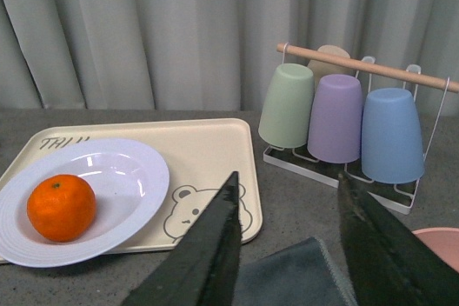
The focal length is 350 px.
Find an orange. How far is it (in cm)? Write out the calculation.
Position in the image: (63, 202)
Edge pixels: (39, 184), (85, 230)
Size in pixels = sqrt((85 - 39)^2 + (230 - 184)^2) = 65 px
Real size ≈ 7.9 cm
Distance from the camera = focal length * real size / size in pixels = 350 * 7.9 / 65 = 42.5 cm
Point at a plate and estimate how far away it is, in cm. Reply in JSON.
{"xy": [126, 172], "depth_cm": 52.1}
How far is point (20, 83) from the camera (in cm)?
67.1
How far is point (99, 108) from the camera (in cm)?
70.6
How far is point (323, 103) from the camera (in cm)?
45.5
